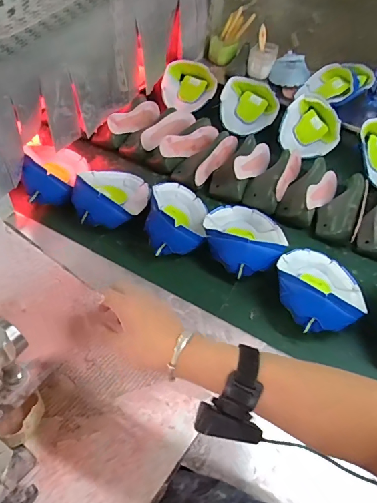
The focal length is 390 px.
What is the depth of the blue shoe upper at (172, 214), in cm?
83.8
